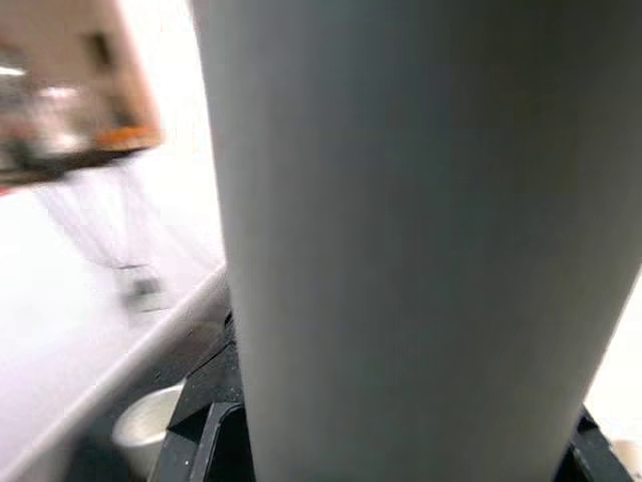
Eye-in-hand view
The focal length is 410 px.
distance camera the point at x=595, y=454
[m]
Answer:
0.061 meters
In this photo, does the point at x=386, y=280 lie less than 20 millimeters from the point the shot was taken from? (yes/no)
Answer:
no
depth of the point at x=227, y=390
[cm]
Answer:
6.5 centimeters
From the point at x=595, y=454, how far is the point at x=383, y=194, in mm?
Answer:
54 millimeters
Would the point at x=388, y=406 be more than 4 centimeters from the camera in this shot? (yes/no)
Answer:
yes
